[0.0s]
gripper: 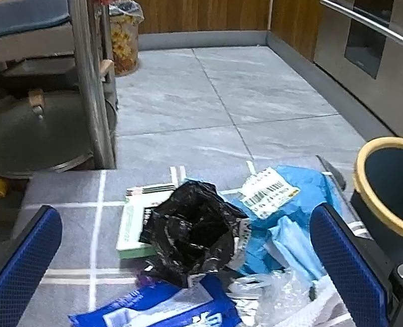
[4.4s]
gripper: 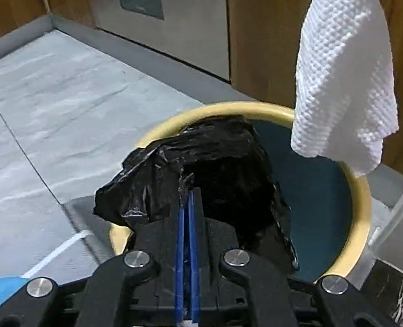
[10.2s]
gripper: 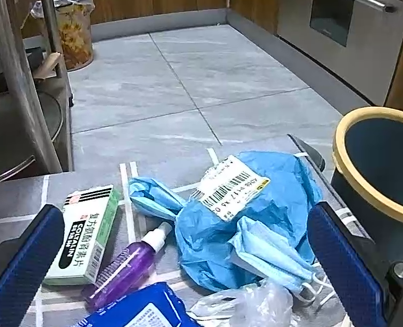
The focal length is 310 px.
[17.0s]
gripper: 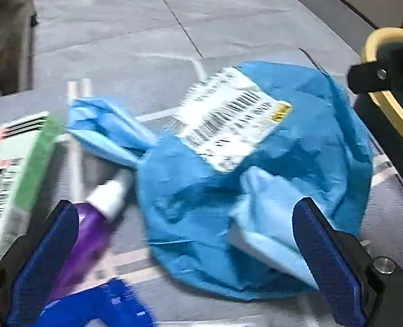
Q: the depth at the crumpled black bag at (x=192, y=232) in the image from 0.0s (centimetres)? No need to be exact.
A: 32 centimetres
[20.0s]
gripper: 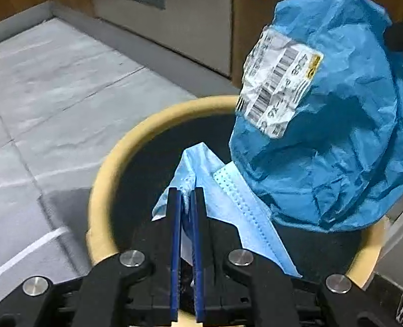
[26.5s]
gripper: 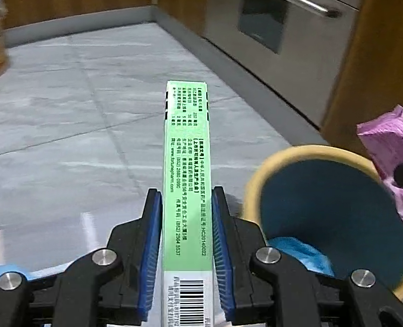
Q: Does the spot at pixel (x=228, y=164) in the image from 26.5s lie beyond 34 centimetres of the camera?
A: yes
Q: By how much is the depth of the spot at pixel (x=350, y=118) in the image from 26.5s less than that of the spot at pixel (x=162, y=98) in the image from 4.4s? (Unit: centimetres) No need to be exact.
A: 21 centimetres
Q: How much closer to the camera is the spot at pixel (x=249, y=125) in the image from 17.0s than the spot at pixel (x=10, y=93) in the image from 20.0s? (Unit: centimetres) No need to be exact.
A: 63 centimetres
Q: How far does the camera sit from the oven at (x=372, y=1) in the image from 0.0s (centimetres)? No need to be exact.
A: 79 centimetres
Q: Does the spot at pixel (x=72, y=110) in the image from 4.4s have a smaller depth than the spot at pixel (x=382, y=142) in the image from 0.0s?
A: no
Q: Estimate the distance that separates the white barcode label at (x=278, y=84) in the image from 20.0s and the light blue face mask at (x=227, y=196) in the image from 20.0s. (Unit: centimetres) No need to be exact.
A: 12 centimetres
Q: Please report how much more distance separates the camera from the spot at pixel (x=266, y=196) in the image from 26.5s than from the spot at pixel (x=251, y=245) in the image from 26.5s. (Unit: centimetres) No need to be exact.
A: 33 centimetres
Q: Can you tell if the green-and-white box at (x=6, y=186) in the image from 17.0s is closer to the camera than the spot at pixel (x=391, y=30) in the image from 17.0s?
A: yes
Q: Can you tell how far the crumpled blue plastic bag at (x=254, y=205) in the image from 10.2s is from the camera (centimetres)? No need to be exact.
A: 32 centimetres
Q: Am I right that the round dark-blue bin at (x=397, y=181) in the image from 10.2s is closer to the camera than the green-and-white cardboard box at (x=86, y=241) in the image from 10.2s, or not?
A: no
